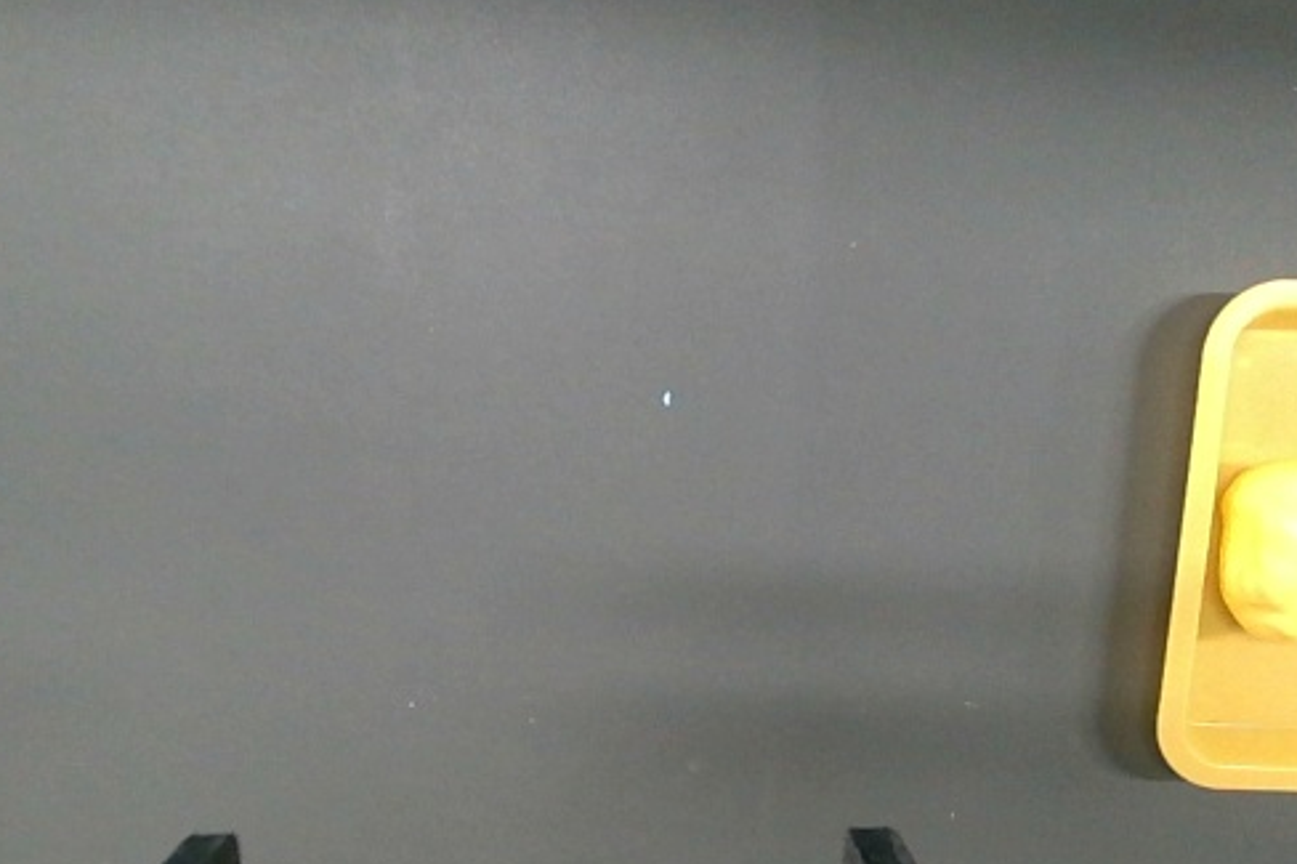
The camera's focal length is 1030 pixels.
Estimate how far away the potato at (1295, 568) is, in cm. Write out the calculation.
True size ≈ 8.9 cm
Edges: (1295, 458), (1295, 639)
Size in the image = 639 - 458 = 181 px
Depth = focal length × true size / size in the image = 1030 × 8.9 / 181 = 50.6 cm
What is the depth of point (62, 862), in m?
0.597
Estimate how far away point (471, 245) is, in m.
0.531
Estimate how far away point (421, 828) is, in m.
0.587
